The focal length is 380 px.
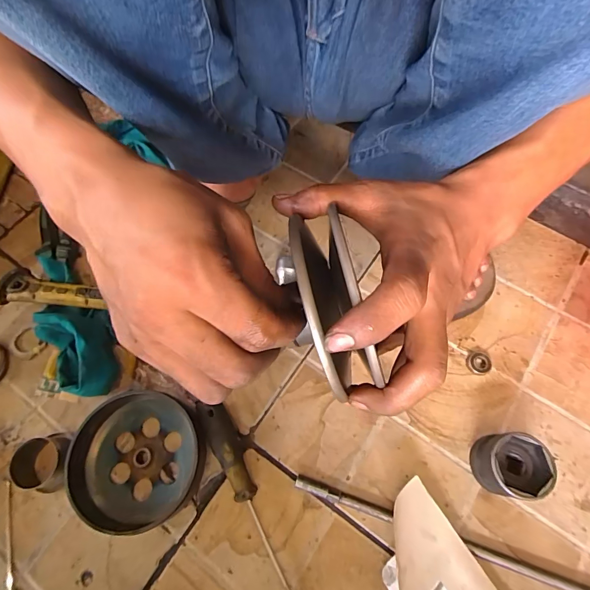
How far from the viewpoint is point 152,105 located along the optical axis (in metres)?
0.23

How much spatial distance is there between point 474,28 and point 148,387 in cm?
38.9

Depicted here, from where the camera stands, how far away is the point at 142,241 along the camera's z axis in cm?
16.5

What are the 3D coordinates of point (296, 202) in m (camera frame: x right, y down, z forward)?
(0.001, -0.058, 0.236)

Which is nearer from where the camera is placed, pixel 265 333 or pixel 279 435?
pixel 265 333

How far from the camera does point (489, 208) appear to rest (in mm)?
239

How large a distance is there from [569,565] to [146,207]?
0.44 m

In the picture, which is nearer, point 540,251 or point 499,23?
point 499,23

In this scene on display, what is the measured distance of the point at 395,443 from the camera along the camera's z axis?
1.224ft

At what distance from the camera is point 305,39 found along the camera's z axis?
12.61 inches

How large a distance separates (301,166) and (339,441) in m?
0.34

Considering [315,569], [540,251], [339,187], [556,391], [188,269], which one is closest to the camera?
[188,269]

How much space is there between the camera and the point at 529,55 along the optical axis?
0.18 meters

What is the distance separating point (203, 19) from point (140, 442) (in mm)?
355

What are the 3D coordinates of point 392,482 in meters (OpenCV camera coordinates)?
(0.092, 0.177, 0.360)

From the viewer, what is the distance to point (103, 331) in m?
0.42

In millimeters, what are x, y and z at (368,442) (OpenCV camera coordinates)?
(72, 144, 374)

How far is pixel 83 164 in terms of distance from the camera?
0.617 ft

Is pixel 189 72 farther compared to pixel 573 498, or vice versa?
pixel 573 498

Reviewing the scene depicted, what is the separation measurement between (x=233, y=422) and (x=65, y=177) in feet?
0.90

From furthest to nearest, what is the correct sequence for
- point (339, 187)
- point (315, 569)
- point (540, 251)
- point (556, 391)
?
point (540, 251) → point (556, 391) → point (315, 569) → point (339, 187)

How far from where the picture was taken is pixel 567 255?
0.45 meters

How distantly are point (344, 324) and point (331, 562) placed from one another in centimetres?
27.6
